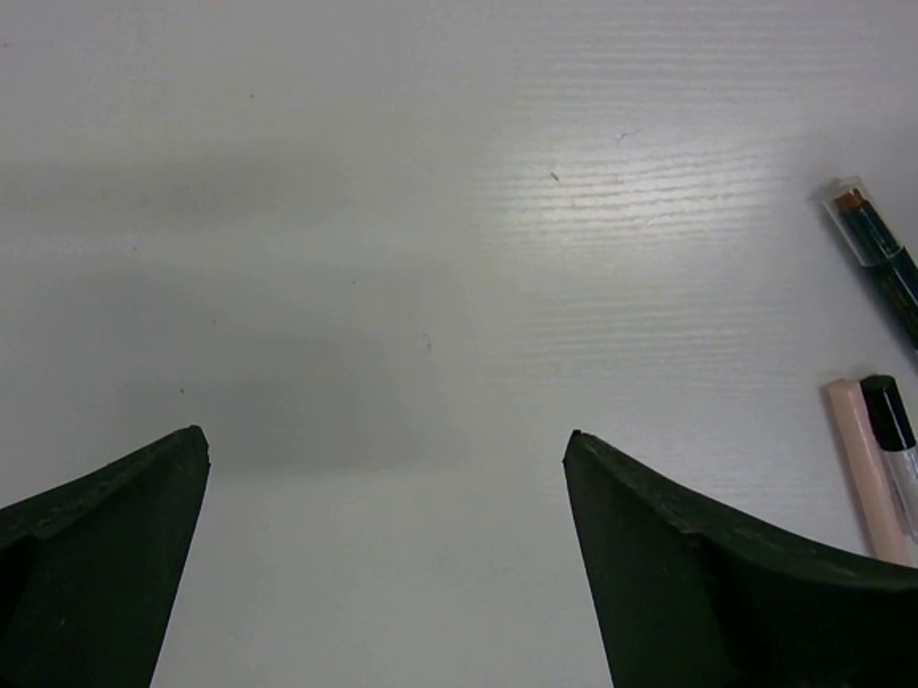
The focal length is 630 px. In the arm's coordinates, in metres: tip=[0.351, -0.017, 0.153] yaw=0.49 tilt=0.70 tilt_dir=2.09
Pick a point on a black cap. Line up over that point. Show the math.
Black cap: pixel (883, 403)
Spot straight below the gripper: (403, 349)
Error right in the image ≈ 0.221 m
Error up in the image ≈ -0.024 m
Image right, in the arm's axes = (cos(yaw), sin(yaw)) = (cos(0.49), sin(0.49)) = (0.882, 0.471)
Image up, in the arm's axes = (-sin(yaw), cos(yaw)) = (-0.471, 0.882)
Move = error right × image right + error up × image up = 0.221 × (0.882, 0.471) + (-0.024) × (-0.471, 0.882) = (0.206, 0.083) m
Goal = tip + move = (0.351, -0.017) + (0.206, 0.083) = (0.557, 0.066) m
Distance to move = √(0.206² + 0.083²) = 0.222 m
Lined up to begin with (within 0.02 m)? 0.222 ≥ 0.02, so no
